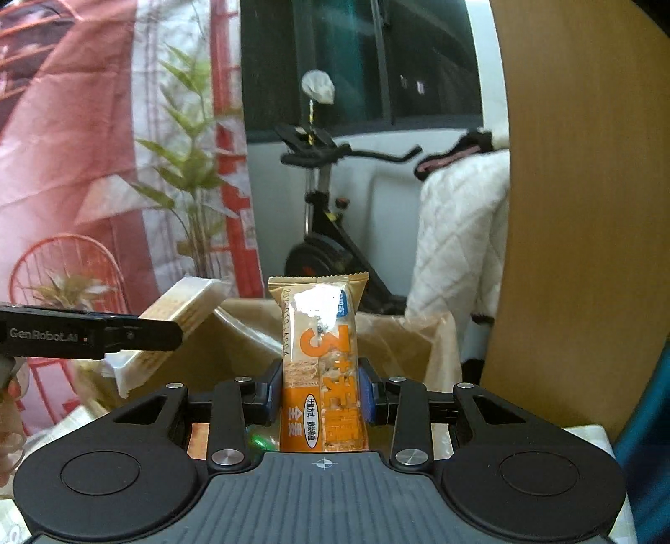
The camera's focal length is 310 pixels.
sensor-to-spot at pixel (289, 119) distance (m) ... 1.7
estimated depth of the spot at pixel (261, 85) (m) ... 1.5
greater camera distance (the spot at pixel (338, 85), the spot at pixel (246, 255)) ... spot at pixel (338, 85)
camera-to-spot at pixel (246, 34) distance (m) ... 1.3
